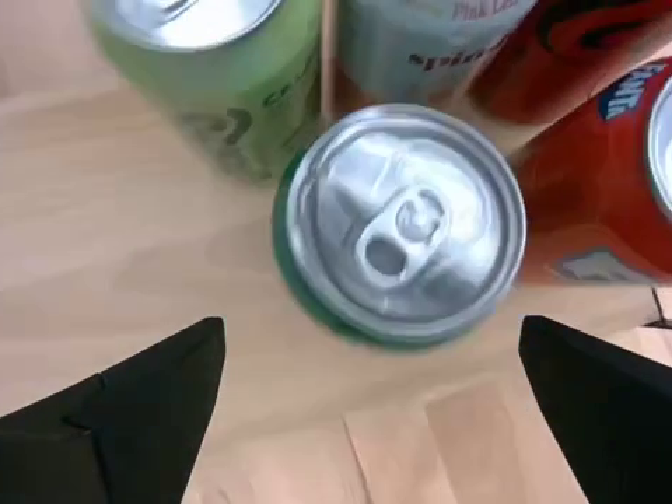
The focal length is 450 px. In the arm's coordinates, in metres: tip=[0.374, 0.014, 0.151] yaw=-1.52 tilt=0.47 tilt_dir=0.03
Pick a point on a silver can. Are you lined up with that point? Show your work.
Silver can: pixel (399, 219)
Where the gripper would land: (379, 332)
Gap right in the image ≈ 0.003 m
Gap up in the image ≈ 0.025 m
Image right, in the arm's axes = (cos(yaw), sin(yaw)) = (cos(-1.52), sin(-1.52)) = (0.051, -0.999)
Image up, in the arm's axes = (-sin(yaw), cos(yaw)) = (0.999, 0.051)
Move = gap right × image right + gap up × image up = 0.003 × (0.051, -0.999) + 0.025 × (0.999, 0.051) = (0.025, -0.002) m
New position = tip + move = (0.374, 0.014) + (0.025, -0.002) = (0.399, 0.012) m
Distance to move = √(0.025² + (-0.002)²) = 0.025 m
Lined up (within 0.02 m)? 0.025 ≥ 0.02, so no
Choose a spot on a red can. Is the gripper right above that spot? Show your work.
Red can: pixel (651, 175)
Where the gripper would land: (379, 332)
Gap right in the image ≈ 0.066 m
Gap up in the image ≈ 0.038 m
Image right, in the arm's axes = (cos(yaw), sin(yaw)) = (cos(-1.52), sin(-1.52)) = (0.051, -0.999)
Image up, in the arm's axes = (-sin(yaw), cos(yaw)) = (0.999, 0.051)
Move = gap right × image right + gap up × image up = 0.066 × (0.051, -0.999) + 0.038 × (0.999, 0.051) = (0.041, -0.064) m
New position = tip + move = (0.374, 0.014) + (0.041, -0.064) = (0.415, -0.050) m
Distance to move = √(0.041² + (-0.064)²) = 0.076 m
Lined up (within 0.02 m)? 0.076 ≥ 0.02, so no
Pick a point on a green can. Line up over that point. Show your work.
Green can: pixel (219, 56)
Where the gripper would land: (379, 332)
Gap right in the image ≈ -0.041 m
Gap up in the image ≈ 0.069 m
Image right, in the arm's axes = (cos(yaw), sin(yaw)) = (cos(-1.52), sin(-1.52)) = (0.051, -0.999)
Image up, in the arm's axes = (-sin(yaw), cos(yaw)) = (0.999, 0.051)
Move = gap right × image right + gap up × image up = -0.041 × (0.051, -0.999) + 0.069 × (0.999, 0.051) = (0.067, 0.044) m
New position = tip + move = (0.374, 0.014) + (0.067, 0.044) = (0.441, 0.058) m
Distance to move = √(0.067² + 0.044²) = 0.080 m
Lined up already (within 0.02 m)? 0.080 ≥ 0.02, so no
